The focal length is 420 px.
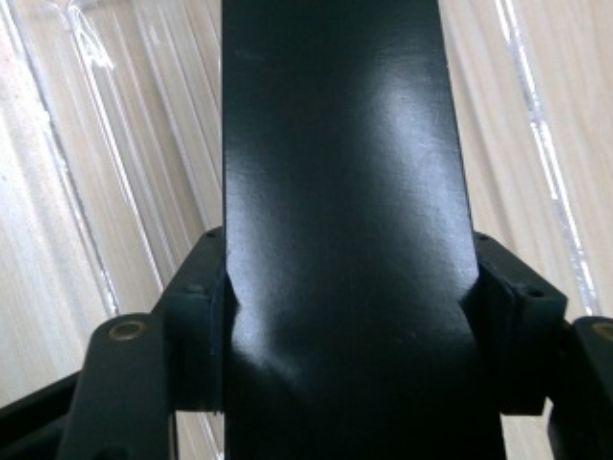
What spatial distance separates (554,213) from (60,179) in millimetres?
257

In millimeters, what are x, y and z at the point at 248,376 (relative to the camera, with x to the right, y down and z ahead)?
(-11, 27, 78)

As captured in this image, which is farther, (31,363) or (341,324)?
(31,363)

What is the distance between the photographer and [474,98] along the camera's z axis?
0.228 m

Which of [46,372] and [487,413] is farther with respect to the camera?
[46,372]

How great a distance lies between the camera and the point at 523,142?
0.766 feet

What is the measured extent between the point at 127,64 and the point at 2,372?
149mm

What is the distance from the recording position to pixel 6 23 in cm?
18.4

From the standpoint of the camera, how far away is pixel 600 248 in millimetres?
241

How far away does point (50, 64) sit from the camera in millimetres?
187

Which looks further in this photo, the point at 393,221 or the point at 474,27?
the point at 474,27

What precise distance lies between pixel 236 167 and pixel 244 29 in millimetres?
33

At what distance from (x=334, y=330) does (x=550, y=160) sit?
215 millimetres

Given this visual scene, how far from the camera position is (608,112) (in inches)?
9.69

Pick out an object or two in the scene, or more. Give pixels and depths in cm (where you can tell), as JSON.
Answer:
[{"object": "clear container", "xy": [121, 123]}, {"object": "dark box", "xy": [345, 173], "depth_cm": 8.6}]

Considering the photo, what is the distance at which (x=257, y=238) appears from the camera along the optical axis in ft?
0.275

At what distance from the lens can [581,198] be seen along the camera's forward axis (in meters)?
0.240

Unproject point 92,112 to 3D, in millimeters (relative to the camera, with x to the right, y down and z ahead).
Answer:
(-98, -54, 190)
